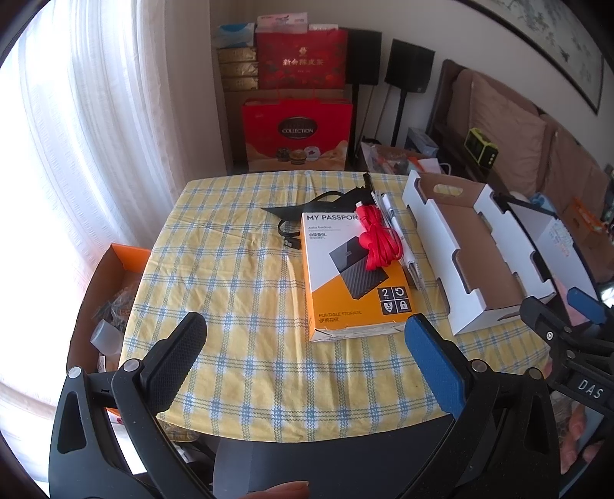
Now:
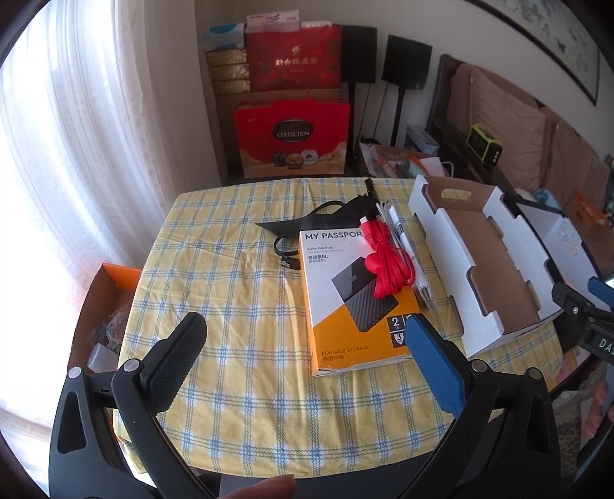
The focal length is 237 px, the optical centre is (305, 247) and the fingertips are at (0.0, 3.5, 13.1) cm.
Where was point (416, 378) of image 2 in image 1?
[405, 349]
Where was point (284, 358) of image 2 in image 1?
[285, 325]
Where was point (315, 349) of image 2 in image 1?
[313, 312]
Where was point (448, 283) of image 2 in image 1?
[436, 266]
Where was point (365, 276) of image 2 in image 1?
[359, 252]
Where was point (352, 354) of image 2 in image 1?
[346, 317]
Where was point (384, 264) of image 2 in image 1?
[375, 241]
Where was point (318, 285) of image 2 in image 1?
[317, 258]
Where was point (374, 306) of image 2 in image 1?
[366, 277]
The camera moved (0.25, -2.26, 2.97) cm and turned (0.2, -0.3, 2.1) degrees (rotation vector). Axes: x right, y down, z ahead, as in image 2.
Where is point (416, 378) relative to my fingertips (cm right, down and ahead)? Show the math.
Match in image 1: (405, 349)
Lens distortion: too large to triangulate
Depth ≈ 18.4 cm
Right of the camera ≈ 10.7 cm
Down from the camera ≈ 12.6 cm
From the fingertips = (right, down, depth) - fingertips = (10.7, 12.6, 18.4) - (0.0, 3.5, 13.1) = (10.7, 9.1, 5.3) cm
Between the fingers? no
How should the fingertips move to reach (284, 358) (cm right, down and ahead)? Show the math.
Match in image 1: (285, 325)
Lens distortion: too large to triangulate
Depth ≈ 20.5 cm
Right of the camera ≈ -1.9 cm
Down from the camera ≈ 10.4 cm
From the fingertips = (right, down, depth) - fingertips = (-1.9, 10.4, 20.5) - (0.0, 3.5, 13.1) = (-1.9, 6.9, 7.4) cm
Between the fingers? no
